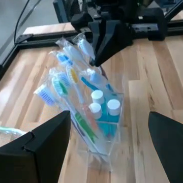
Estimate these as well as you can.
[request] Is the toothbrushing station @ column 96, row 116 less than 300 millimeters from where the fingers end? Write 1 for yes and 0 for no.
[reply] 1
